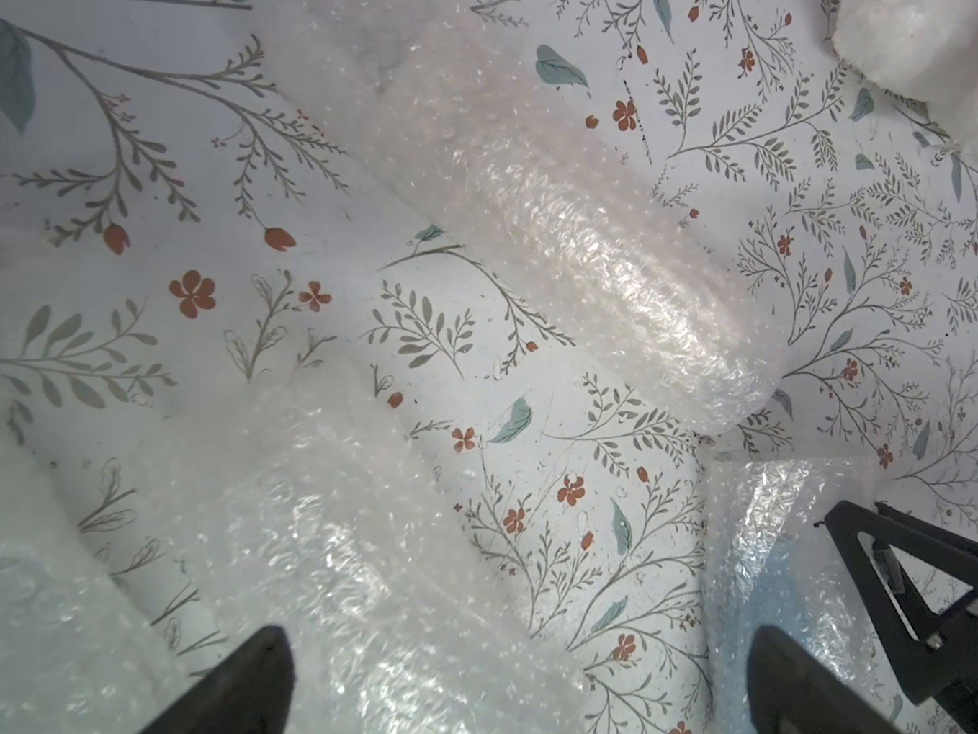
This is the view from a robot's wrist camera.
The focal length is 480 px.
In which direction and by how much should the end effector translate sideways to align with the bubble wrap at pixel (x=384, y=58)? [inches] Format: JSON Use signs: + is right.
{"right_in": -2.0}
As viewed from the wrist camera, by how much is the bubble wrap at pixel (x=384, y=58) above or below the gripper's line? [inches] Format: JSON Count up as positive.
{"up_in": 4.1}
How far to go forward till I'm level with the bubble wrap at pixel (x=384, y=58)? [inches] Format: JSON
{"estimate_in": 5.5}
